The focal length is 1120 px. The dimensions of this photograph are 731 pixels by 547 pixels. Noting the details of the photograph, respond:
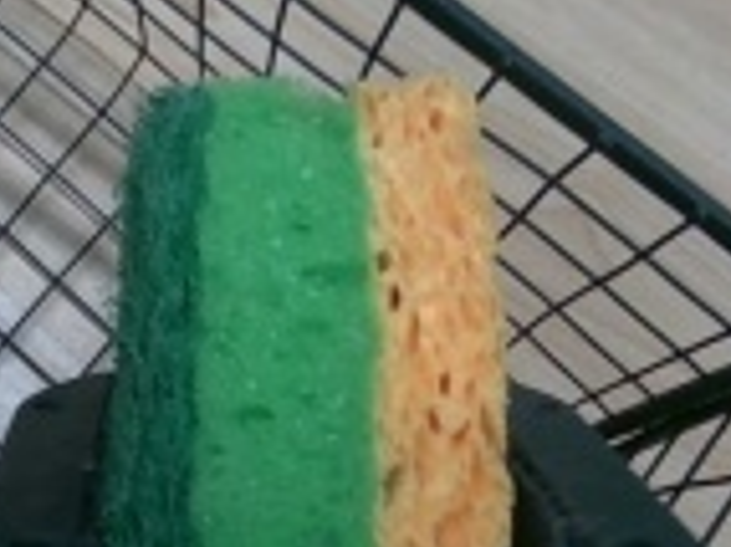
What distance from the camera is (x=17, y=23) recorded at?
19.0 centimetres

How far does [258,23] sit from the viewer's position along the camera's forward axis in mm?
201

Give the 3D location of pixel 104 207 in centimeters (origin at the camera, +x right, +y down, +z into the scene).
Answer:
(-4.3, -1.1, 18.2)

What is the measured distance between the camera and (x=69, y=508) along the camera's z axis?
0.078 m

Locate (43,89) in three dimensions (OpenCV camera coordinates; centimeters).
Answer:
(-5.5, -3.1, 18.7)

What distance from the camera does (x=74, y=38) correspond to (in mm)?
191

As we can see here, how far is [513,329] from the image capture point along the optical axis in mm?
193

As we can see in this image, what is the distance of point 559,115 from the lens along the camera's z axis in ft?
0.398

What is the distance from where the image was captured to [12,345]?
6.71 inches

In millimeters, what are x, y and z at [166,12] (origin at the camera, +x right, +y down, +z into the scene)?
(-36, -45, 197)

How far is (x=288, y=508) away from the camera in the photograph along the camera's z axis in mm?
71

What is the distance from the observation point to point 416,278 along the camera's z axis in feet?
0.261

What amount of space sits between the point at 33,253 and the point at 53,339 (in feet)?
0.049
